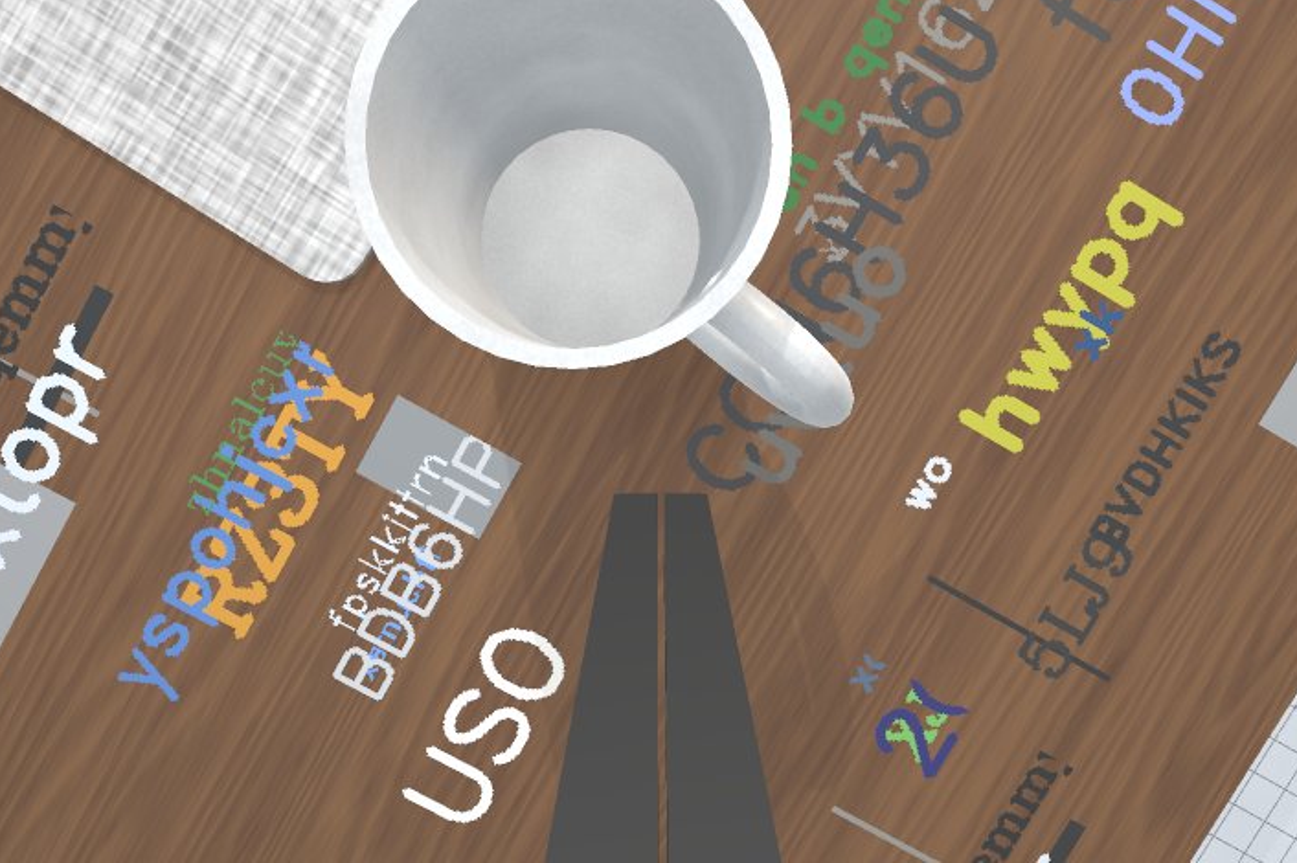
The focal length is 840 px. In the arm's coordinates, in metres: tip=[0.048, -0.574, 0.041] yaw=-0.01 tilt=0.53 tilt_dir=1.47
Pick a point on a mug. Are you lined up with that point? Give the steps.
Mug: at (585, 175)
Where the gripper would land: (636, 427)
Gap right in the picture ≈ -0.013 m
Gap up in the picture ≈ 0.069 m
Picture right, in the arm's axes = (cos(yaw), sin(yaw)) = (cos(-0.01), sin(-0.01)) = (1.000, -0.010)
Picture up, in the arm's axes = (-sin(yaw), cos(yaw)) = (0.010, 1.000)
Move = gap right × picture right + gap up × picture up = -0.013 × (1.000, -0.010) + 0.069 × (0.010, 1.000) = (-0.012, 0.069) m
New position = tip + move = (0.048, -0.574) + (-0.012, 0.069) = (0.036, -0.505) m
Distance to move = √((-0.012)² + 0.069²) = 0.070 m
Lined up (within 0.02 m)? 0.070 ≥ 0.02, so no
